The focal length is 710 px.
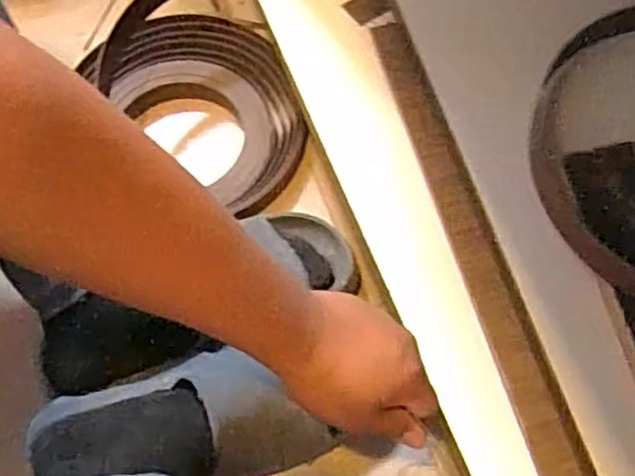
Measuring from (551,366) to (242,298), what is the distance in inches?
8.37

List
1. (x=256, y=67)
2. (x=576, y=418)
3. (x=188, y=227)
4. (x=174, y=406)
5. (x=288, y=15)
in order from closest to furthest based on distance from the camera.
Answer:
(x=188, y=227) < (x=576, y=418) < (x=174, y=406) < (x=288, y=15) < (x=256, y=67)

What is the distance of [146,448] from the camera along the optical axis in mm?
525

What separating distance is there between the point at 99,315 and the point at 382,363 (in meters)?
0.232

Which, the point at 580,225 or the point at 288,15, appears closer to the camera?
the point at 580,225

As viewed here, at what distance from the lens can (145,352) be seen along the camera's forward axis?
0.561 meters

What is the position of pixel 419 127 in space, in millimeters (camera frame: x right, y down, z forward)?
(79, -85, 544)

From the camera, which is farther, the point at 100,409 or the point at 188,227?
the point at 100,409

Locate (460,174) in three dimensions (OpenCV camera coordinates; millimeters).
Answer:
(103, -46, 510)

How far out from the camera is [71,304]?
0.535m

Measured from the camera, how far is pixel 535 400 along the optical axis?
458 mm

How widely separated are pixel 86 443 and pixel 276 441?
5.63 inches

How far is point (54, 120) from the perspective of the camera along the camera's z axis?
30.4 centimetres

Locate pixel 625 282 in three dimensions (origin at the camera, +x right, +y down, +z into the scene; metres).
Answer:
(0.196, 0.028, 0.450)

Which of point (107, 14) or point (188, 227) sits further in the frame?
point (107, 14)

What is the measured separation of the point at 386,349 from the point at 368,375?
2.2 centimetres

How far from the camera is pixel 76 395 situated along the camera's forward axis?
559 mm

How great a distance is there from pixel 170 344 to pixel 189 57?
0.316 meters

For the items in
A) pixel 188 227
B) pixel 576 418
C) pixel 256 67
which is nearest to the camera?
pixel 188 227

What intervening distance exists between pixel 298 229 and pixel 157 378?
181 millimetres

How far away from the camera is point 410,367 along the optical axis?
449 millimetres

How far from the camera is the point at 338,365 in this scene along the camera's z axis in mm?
422

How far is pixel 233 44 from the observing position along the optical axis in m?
0.734
